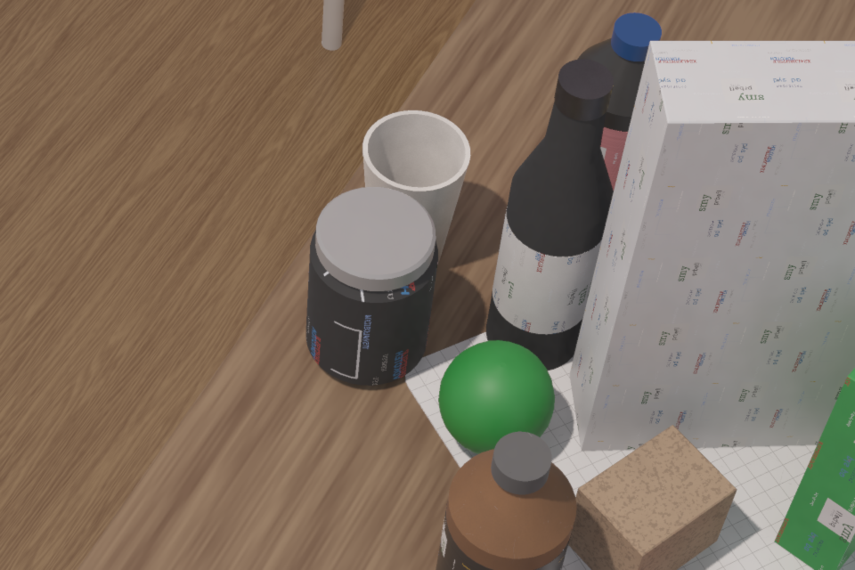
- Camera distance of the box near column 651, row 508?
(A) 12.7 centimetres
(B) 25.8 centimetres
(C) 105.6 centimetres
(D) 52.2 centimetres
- C
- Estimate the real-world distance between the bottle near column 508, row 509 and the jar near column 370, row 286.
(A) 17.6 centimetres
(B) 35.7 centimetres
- A
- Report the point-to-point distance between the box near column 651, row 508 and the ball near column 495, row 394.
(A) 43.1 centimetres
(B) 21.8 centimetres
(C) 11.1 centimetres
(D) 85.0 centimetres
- C
